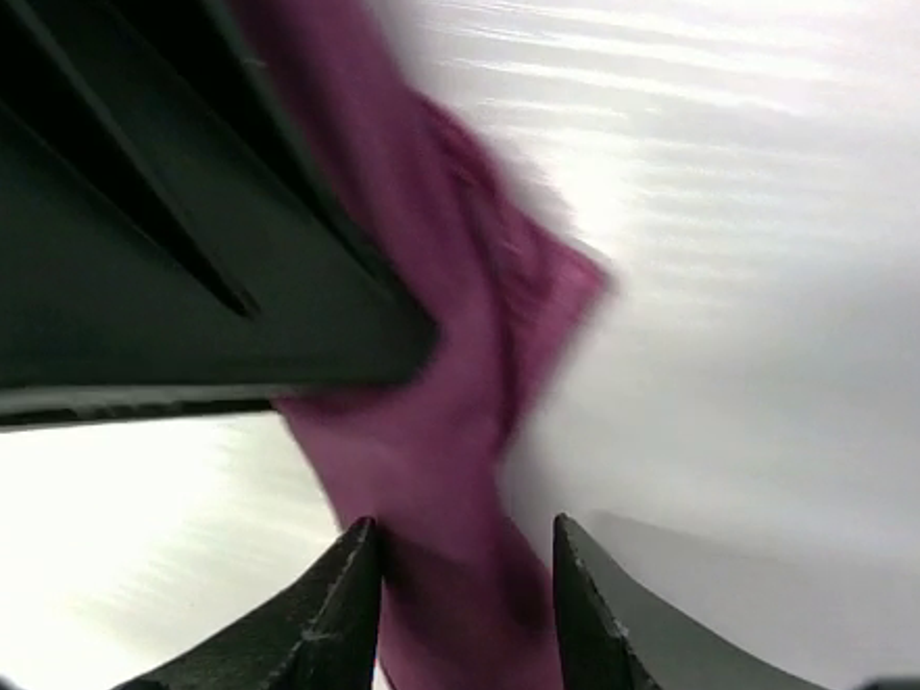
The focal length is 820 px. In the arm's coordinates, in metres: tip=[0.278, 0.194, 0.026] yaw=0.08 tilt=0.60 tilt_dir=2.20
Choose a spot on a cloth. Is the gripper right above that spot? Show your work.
Cloth: at (405, 457)
Where the gripper would land: (472, 528)
Error right in the image ≈ -0.013 m
Error up in the image ≈ 0.014 m
Image right, in the arm's axes = (cos(yaw), sin(yaw)) = (cos(0.08), sin(0.08)) = (0.997, 0.080)
Image up, in the arm's axes = (-sin(yaw), cos(yaw)) = (-0.080, 0.997)
Move = error right * image right + error up * image up = -0.013 * (0.997, 0.080) + 0.014 * (-0.080, 0.997) = (-0.014, 0.013) m
Goal = tip + move = (0.278, 0.194) + (-0.014, 0.013) = (0.264, 0.207) m
Length of the move = sqrt((-0.014)^2 + 0.013^2) = 0.019 m
Lined up (within 0.02 m)? 0.019 < 0.02, so yes
